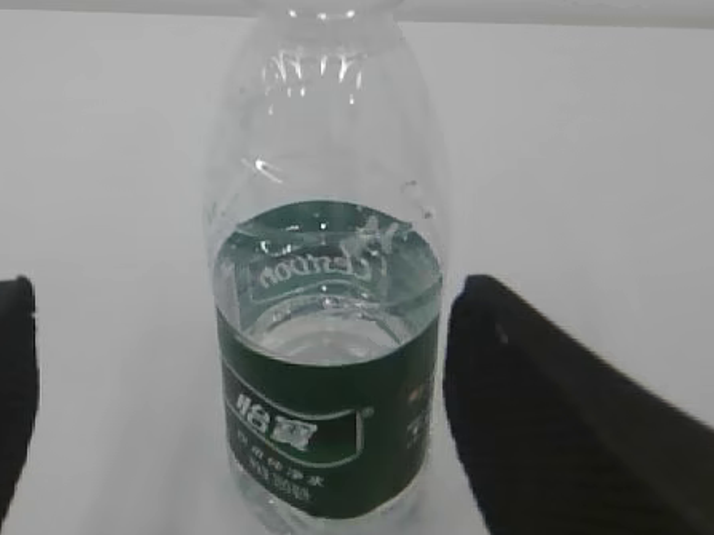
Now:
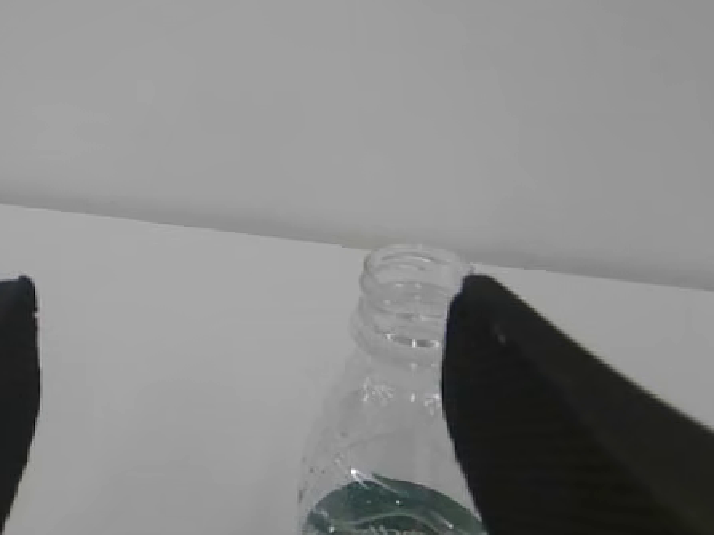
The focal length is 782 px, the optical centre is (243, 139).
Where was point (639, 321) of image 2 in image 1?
[586, 66]
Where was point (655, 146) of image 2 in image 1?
out of view
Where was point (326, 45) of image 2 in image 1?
out of view
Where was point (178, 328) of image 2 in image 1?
[99, 110]
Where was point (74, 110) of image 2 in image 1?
out of view
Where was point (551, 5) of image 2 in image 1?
out of view
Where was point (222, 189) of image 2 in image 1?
out of view
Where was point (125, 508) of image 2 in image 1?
[45, 281]
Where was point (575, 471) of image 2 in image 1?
on the gripper
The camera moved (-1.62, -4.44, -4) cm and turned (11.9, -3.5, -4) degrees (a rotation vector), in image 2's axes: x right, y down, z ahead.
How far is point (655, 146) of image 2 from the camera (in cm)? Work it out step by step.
In image 1: out of view, so can't triangulate
Depth ~ 48.9 cm
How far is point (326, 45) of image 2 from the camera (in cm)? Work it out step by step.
In image 1: out of view, so can't triangulate
Depth ~ 51.0 cm
